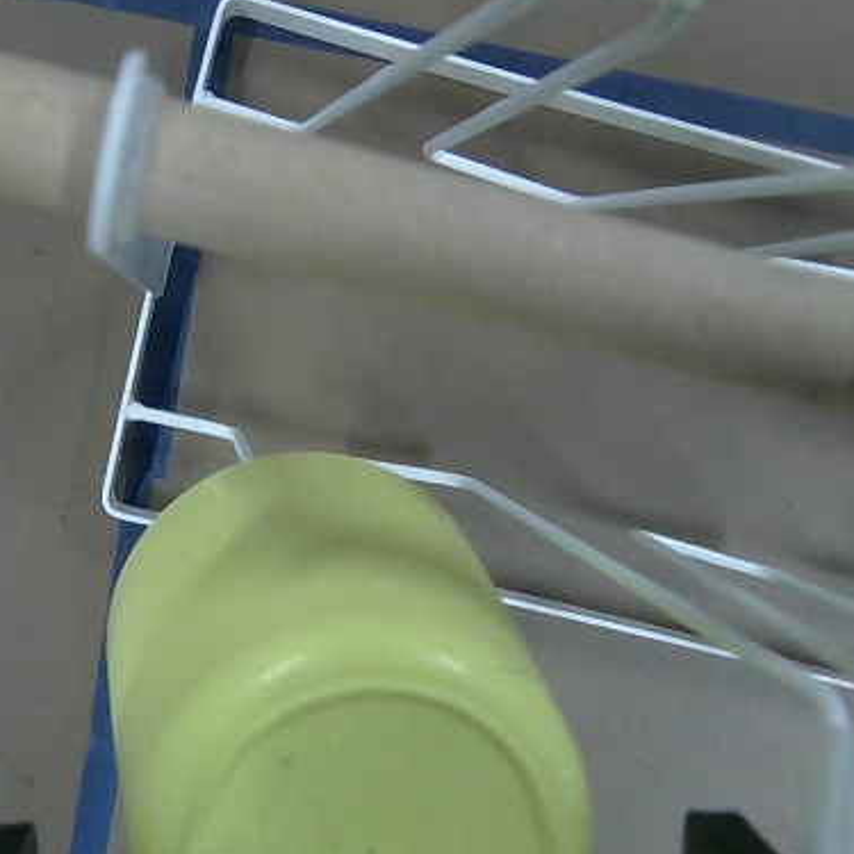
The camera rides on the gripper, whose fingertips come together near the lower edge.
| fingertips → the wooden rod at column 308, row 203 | 10.2cm |
